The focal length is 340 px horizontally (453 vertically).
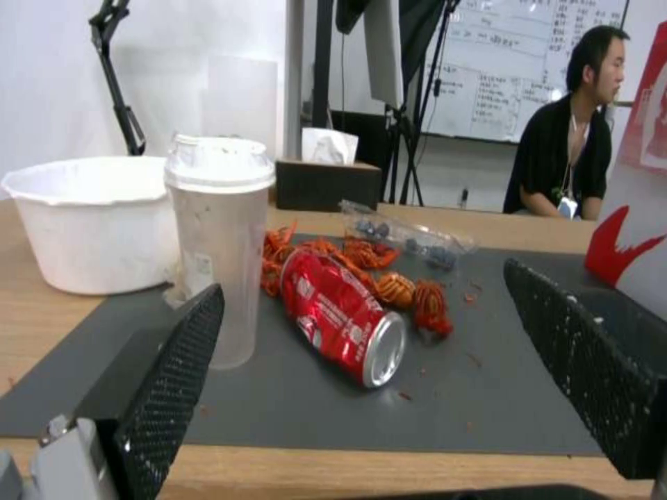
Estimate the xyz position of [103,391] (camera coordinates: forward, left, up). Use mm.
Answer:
(73, 51, -23)

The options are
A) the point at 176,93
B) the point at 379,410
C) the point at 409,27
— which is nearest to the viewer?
the point at 379,410

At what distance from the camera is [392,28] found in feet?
4.01

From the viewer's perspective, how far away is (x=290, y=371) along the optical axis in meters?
0.30

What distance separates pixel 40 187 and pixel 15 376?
22.9 cm

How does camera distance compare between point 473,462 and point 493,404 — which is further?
point 493,404

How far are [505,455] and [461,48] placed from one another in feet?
8.73

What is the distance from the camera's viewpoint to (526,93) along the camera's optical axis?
8.398ft

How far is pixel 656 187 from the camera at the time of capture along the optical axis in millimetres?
456

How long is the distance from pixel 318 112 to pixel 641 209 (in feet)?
2.35

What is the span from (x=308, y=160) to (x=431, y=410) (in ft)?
1.88

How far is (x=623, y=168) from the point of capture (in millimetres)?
513

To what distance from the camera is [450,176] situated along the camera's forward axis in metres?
2.93

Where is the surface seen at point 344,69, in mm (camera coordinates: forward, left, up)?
(2657, -97, 1087)

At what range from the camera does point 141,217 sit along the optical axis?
1.201ft

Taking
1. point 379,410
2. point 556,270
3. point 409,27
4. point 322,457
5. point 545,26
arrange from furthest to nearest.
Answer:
1. point 545,26
2. point 409,27
3. point 556,270
4. point 379,410
5. point 322,457

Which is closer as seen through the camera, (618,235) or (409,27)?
(618,235)

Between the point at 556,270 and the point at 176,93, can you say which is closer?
the point at 556,270

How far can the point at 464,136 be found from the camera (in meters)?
2.62

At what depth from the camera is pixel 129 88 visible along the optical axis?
0.76m

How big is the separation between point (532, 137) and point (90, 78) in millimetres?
1902

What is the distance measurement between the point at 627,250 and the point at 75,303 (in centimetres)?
74.3

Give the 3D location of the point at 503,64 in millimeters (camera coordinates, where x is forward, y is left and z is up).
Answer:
(2498, -1274, 1056)
